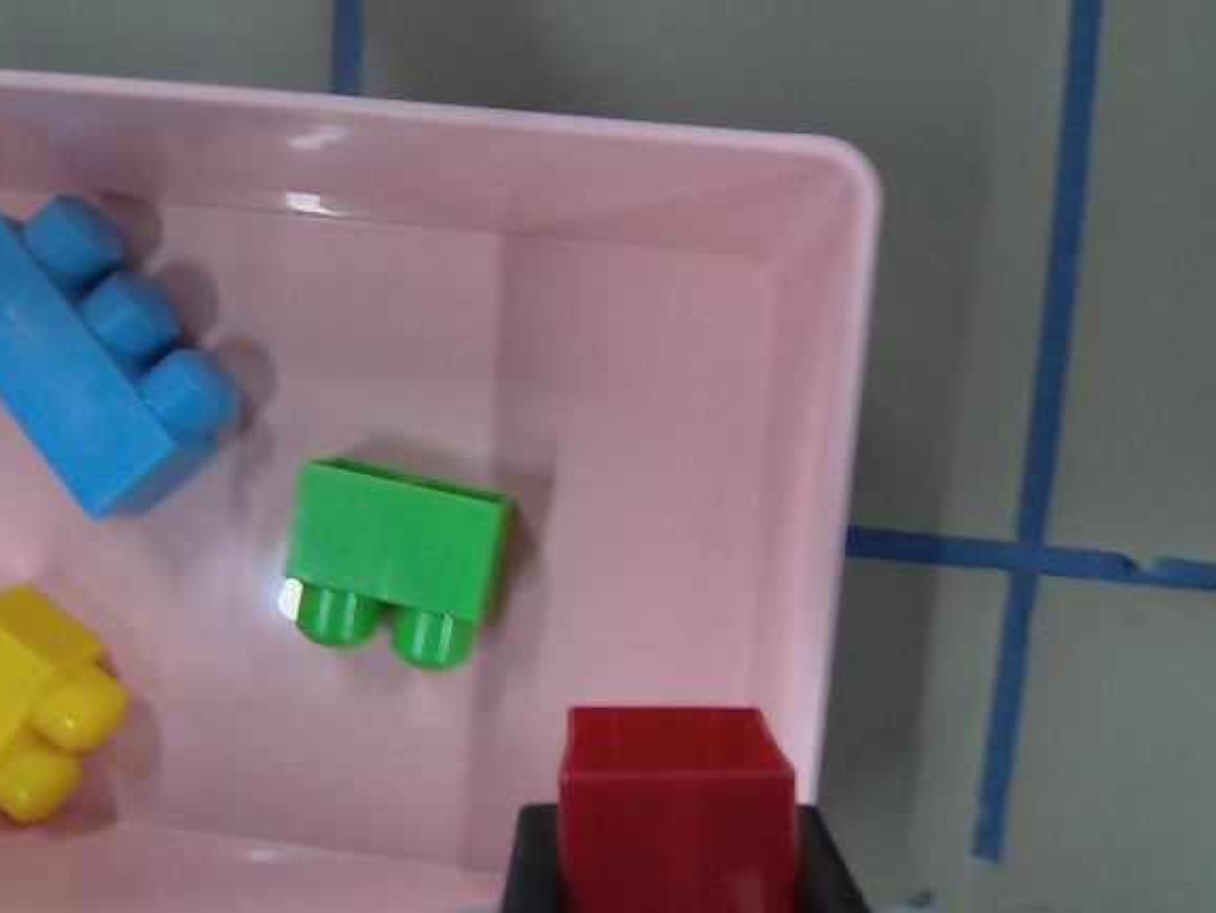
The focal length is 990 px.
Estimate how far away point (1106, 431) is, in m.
0.322
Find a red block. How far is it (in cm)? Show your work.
Location: (678, 816)
Opposite edges: (560, 862), (797, 862)
Apparent size = 797 - 560 = 237 px
Real size ≈ 3.3 cm
Distance = focal length × real size / apparent size = 990 × 3.3 / 237 = 13.8 cm
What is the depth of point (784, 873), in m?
0.133
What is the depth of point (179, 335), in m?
0.341
